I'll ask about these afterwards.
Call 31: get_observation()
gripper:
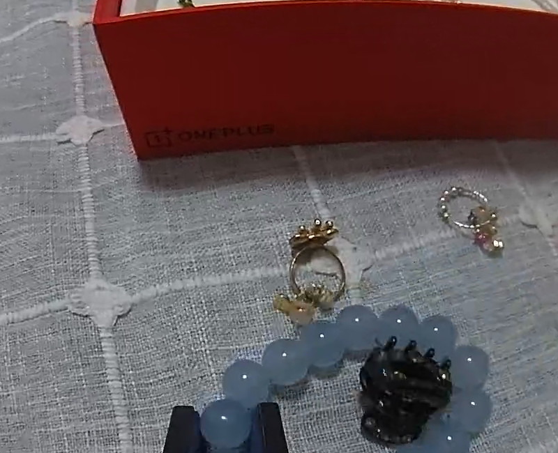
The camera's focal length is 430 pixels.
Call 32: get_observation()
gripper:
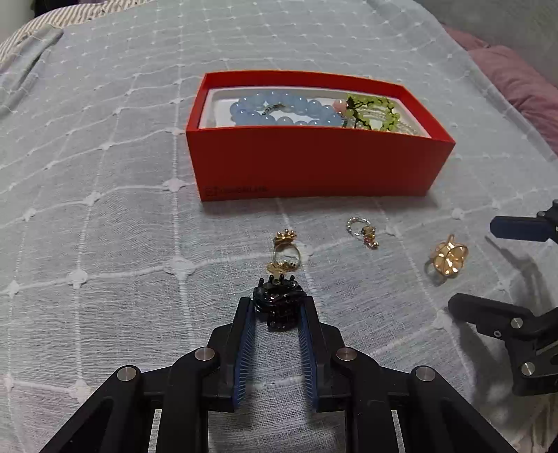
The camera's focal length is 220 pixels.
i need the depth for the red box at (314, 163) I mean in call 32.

15.2 cm

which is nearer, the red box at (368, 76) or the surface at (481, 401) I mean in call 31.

The surface at (481, 401)

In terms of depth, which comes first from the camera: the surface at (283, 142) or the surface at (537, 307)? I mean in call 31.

The surface at (537, 307)

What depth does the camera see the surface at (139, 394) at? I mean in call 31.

12.2 cm

